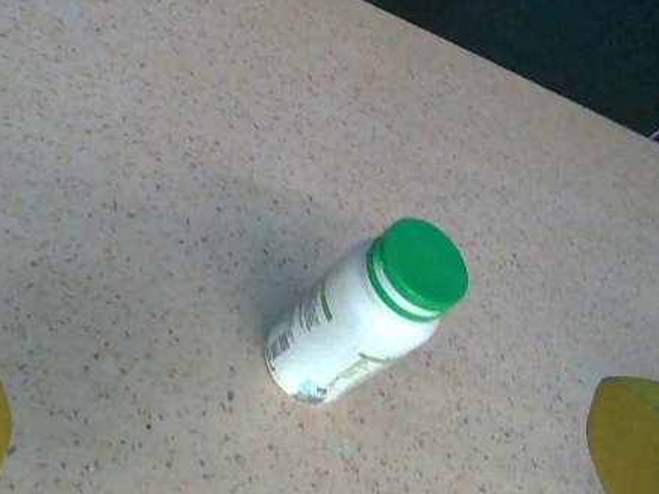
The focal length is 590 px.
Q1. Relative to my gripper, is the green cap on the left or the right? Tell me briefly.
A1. From what I can see, right.

